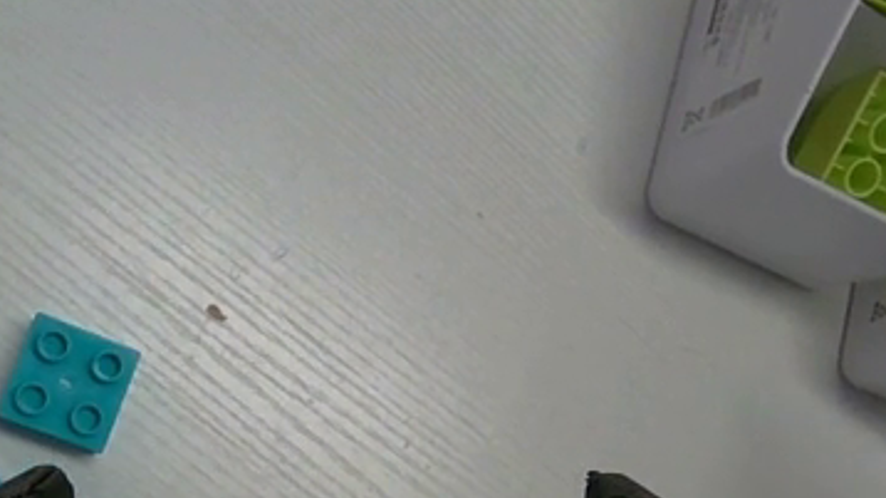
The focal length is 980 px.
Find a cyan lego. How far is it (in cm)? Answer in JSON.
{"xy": [68, 385], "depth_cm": 27.6}
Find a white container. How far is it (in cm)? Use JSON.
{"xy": [783, 28], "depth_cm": 31.9}
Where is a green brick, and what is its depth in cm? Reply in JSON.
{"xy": [864, 139], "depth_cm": 32.4}
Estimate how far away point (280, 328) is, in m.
0.317
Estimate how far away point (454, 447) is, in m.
0.336
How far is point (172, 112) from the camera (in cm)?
31.0
